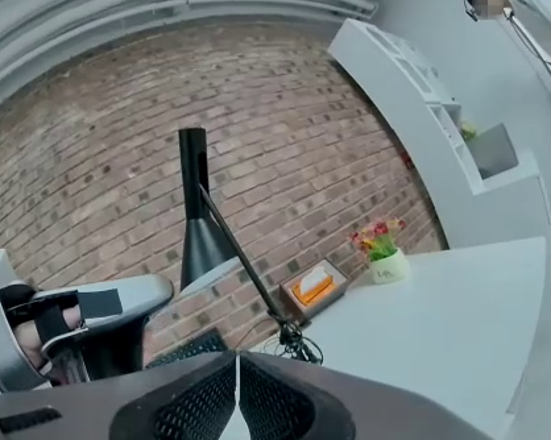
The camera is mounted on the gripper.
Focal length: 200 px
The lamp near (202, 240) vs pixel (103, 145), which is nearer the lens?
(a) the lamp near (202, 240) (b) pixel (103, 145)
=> a
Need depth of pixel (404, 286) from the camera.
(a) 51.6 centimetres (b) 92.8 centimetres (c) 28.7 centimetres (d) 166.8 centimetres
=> a
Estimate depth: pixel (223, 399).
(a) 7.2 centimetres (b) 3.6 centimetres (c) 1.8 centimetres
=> a
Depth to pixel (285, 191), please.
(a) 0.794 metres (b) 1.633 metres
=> a
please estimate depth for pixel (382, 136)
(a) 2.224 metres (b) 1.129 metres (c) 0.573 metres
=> b
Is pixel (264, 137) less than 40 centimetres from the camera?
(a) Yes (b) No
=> b
